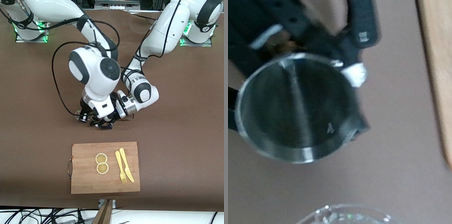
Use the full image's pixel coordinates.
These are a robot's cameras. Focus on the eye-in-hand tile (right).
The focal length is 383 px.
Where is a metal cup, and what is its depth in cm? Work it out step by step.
Position in the image: (297, 112)
Edges: (247, 140), (346, 78)
Size in the image = √((346 − 247)² + (140 − 78)²) = 117 px
Actual size ≈ 5.2 cm
Depth = focal length × actual size / size in the image = 383 × 5.2 / 117 = 17.0 cm
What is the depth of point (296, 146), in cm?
18.0
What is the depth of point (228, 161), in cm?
32.3
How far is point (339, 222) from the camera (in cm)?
16.6
